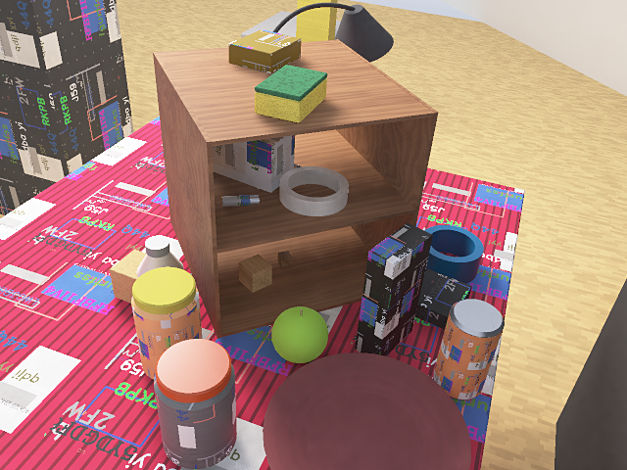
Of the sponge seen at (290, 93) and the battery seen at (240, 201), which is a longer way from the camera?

The battery lies farther out.

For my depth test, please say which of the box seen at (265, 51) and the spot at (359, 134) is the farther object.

Farther: the spot at (359, 134)

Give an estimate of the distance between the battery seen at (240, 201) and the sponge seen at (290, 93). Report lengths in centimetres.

approx 18.7 cm

